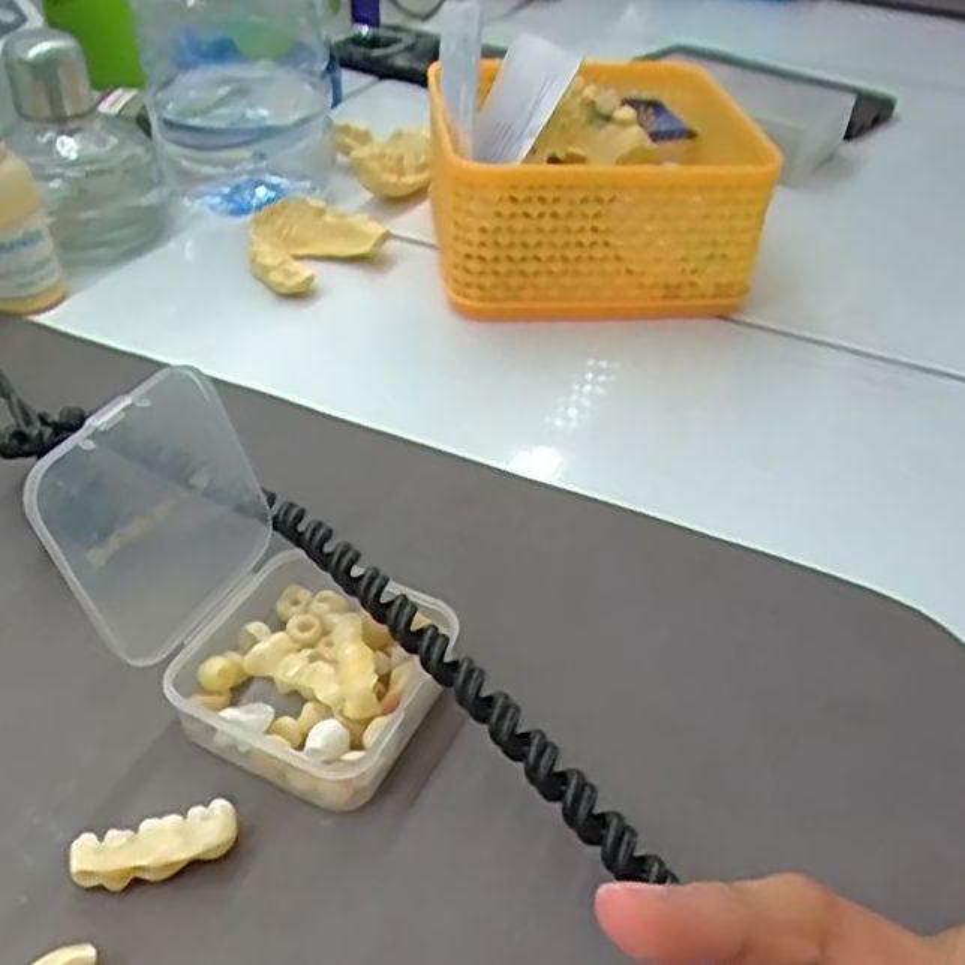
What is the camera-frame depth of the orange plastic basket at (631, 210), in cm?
41.6
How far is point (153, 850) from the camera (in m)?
0.190
